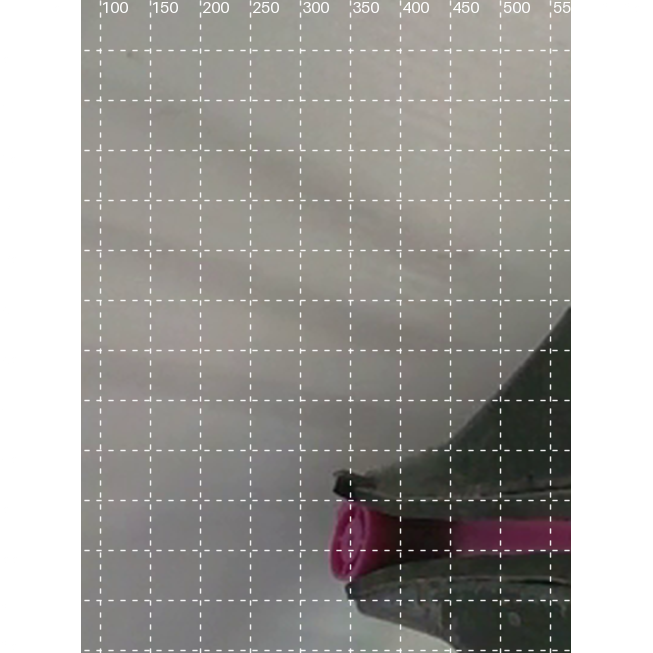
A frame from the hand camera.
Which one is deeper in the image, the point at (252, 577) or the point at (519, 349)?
the point at (252, 577)
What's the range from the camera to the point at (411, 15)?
around 18.5 centimeters
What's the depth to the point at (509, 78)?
around 19.8 centimeters
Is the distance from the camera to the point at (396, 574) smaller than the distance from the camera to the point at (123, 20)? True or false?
true
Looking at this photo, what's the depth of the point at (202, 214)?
around 21.1 centimeters
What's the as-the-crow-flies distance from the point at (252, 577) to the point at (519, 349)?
around 12.6 centimeters
